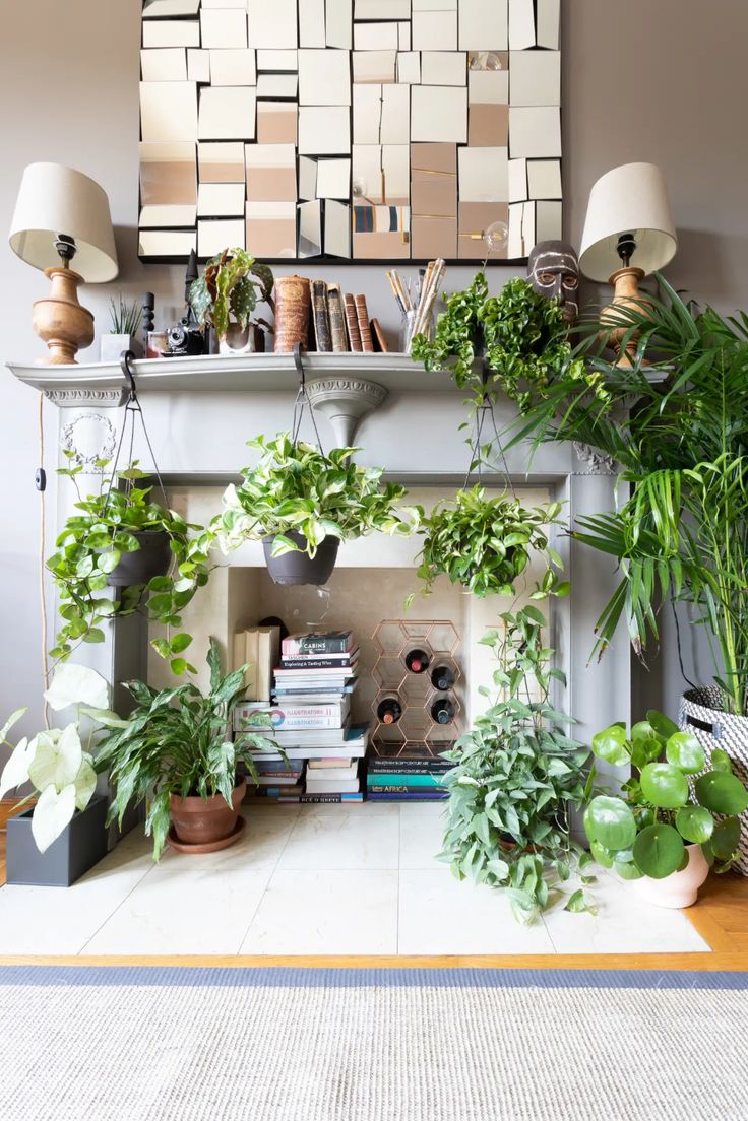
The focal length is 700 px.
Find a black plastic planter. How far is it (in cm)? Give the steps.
Location: (60, 851)
Opposite edges: (8, 870), (106, 828)
Size in pixels = sqrt((106 - 8)^2 + (870 - 828)^2) = 107 px
Physical size ≈ 22.1 cm
Depth = focal length * physical size / size in pixels = 700 * 22.1 / 107 = 144.6 cm
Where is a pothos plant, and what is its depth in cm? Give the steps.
Location: (520, 783)
Opposite edges: (516, 612), (522, 922)
Size in pixels = sqrt((522 - 516)^2 + (922 - 612)^2) = 310 px
Physical size ≈ 66.7 cm
Depth = focal length * physical size / size in pixels = 700 * 66.7 / 310 = 150.6 cm
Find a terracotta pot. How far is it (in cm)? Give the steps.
Location: (674, 882)
Opposite edges: (639, 898), (707, 865)
Size in pixels = sqrt((707 - 639)^2 + (898 - 865)^2) = 76 px
Physical size ≈ 14.8 cm
Depth = focal length * physical size / size in pixels = 700 * 14.8 / 76 = 136.3 cm
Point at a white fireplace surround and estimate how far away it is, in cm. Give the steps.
Location: (385, 435)
Opposite edges: (8, 364), (614, 565)
Size in pixels = sqrt((614 - 8)^2 + (565 - 364)^2) = 638 px
Physical size ≈ 151.2 cm
Depth = focal length * physical size / size in pixels = 700 * 151.2 / 638 = 165.9 cm
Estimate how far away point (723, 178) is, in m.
1.826
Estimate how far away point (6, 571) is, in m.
1.842
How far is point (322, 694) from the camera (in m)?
1.842
